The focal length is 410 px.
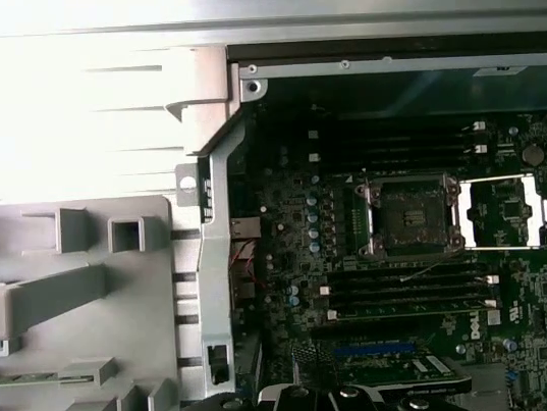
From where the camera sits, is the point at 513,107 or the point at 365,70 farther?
the point at 513,107

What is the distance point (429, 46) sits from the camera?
0.215 meters

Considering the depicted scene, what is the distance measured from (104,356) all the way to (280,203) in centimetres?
21.5

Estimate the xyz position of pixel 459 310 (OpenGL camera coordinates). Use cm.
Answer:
(16.4, -9.2, -34.7)

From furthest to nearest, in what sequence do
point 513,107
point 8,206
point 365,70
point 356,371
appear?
point 8,206 → point 513,107 → point 356,371 → point 365,70

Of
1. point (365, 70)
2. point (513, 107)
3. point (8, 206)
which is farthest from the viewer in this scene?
point (8, 206)

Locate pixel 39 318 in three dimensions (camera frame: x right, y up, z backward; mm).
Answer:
(-155, -75, -272)

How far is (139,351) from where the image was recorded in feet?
1.233

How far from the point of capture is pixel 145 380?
37.4 centimetres

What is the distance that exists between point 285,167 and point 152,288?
0.166 meters

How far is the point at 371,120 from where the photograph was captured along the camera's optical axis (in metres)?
0.362

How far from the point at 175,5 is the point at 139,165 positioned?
0.521 ft

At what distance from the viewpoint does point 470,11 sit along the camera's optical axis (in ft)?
1.263

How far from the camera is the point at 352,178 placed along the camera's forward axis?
362 mm

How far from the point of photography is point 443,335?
357 millimetres

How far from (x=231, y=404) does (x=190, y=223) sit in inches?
11.48

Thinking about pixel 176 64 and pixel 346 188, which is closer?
pixel 176 64

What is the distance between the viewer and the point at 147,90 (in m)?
0.390

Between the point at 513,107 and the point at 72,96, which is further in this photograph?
the point at 72,96

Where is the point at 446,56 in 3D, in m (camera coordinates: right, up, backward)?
(0.094, 0.080, -0.213)

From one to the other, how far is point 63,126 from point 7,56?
0.288ft

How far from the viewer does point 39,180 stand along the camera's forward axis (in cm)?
38.9

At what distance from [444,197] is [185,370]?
0.940 ft
